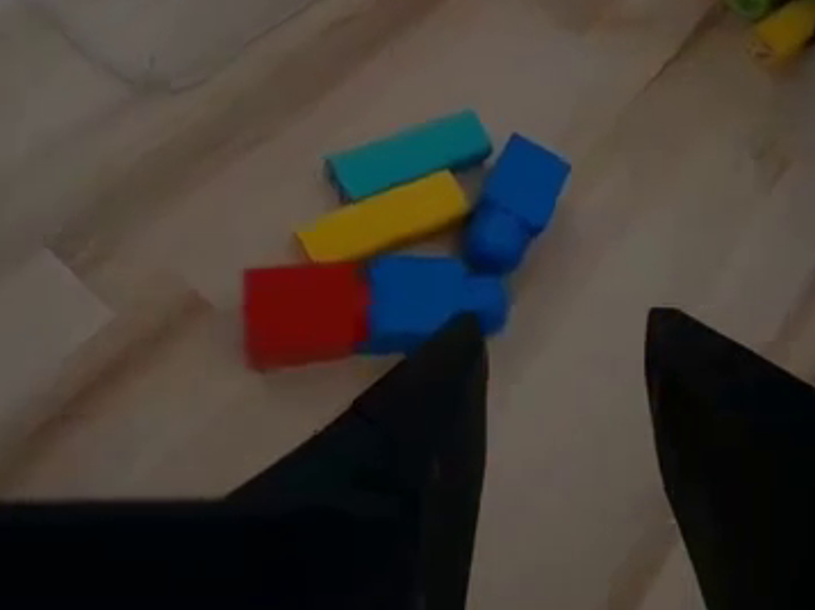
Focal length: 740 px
Q: Suppose the red block @ [308, 299] and the chunky green block @ [445, 144] switched positions. On which side of the red block @ [308, 299] would the chunky green block @ [445, 144] then be, left or right?
(A) right
(B) left
A: (B)
Q: To keep a tool well away from the small blue block @ [527, 174], on which side of the red block @ [308, 299] should it wait, left or right in the image?
(A) right
(B) left
A: (B)
